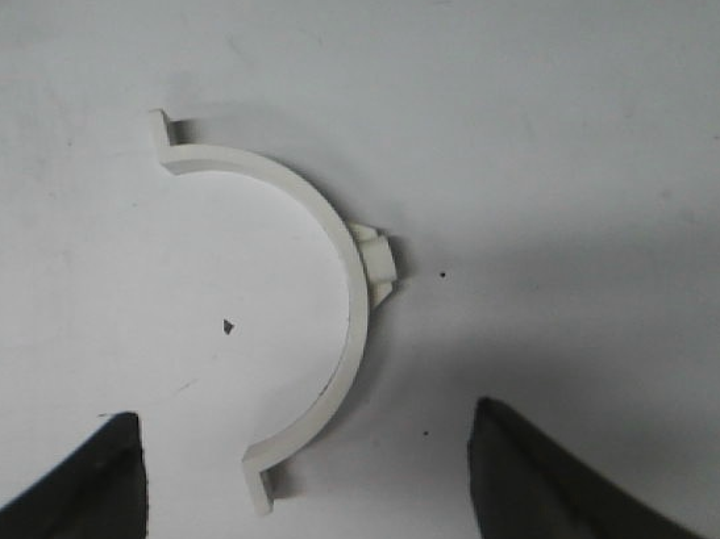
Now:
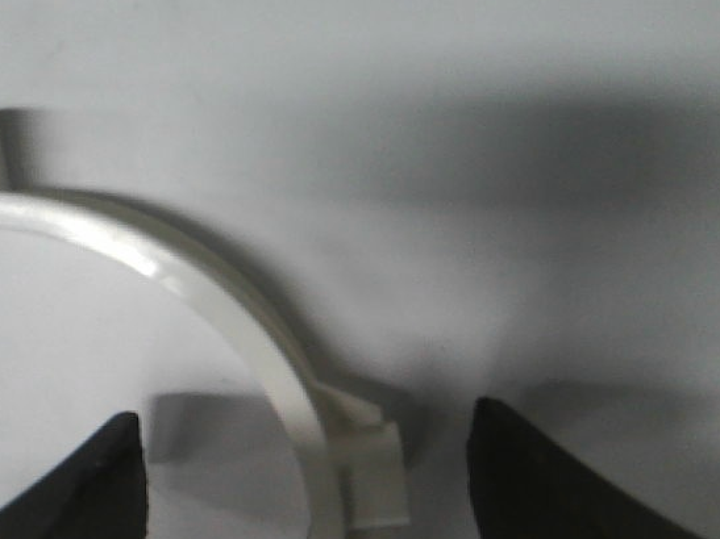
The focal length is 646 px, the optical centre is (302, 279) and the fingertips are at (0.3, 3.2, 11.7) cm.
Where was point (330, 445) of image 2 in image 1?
[355, 249]
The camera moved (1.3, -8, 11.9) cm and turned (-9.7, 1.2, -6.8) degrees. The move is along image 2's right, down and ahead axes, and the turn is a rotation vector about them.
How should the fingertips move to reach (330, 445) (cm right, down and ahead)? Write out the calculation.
Same point in image 1: (355, 249)
Lens distortion: small
With the camera's turn undone = (355, 249) rotated by (9.7, -1.2, 6.8) degrees = (352, 144)
Shift in y = 144 - 445 = -301 px
Pixels from centre = 144 - 279 = -135 px
Depth = (focal length * move down - pixels from centre * move ahead) / shift = (646 * (-8) - (-135) * 11.9) / (-301) = (-5168 - (-1606.5)) / (-301) = -3561.5 / (-301) = 11.8 cm
Right of the camera = (x - centre x) * depth / focal length = (330 - 302) * 11.8 / 646 = 0.5 cm
Down from the camera = (y - centre y) * depth / focal length = (445 - 279) * 11.8 / 646 = 3.0 cm
Offset = (right, down, depth) - fingertips = (0.5, 3.0, 11.8) - (0.3, 3.2, 11.7) = (0.2, -0.2, 0.1) cm
Between the fingers? yes
